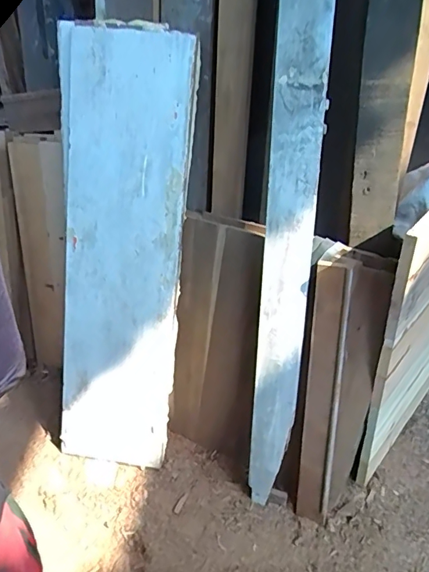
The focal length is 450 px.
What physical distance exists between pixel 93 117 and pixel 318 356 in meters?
0.730

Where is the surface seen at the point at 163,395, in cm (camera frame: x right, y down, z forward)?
(-13.4, 28.9, 119.8)

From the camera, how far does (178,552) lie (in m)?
1.123

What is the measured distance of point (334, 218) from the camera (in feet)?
3.394

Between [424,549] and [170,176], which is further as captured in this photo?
[424,549]

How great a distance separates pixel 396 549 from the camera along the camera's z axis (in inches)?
45.00

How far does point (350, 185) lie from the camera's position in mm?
936

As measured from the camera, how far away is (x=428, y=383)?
55.97 inches

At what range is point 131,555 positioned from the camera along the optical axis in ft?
3.677

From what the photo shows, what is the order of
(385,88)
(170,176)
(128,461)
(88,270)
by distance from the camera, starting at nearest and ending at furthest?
(385,88)
(170,176)
(88,270)
(128,461)

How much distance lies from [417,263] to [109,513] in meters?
0.975

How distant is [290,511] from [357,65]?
1.058m

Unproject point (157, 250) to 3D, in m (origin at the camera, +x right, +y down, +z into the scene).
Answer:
(-0.133, -0.082, 1.063)

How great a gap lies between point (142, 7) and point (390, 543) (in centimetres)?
136.7

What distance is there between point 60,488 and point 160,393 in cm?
38.5

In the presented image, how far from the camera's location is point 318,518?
1173 mm

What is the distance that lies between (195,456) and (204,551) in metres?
0.251

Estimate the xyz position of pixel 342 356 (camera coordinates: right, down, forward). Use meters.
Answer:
(0.291, 0.160, 1.030)

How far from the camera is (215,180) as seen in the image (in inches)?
44.40

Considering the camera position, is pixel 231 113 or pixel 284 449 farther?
pixel 284 449

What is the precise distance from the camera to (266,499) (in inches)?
46.88

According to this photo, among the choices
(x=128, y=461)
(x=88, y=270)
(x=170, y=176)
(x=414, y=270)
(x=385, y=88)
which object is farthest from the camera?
(x=128, y=461)
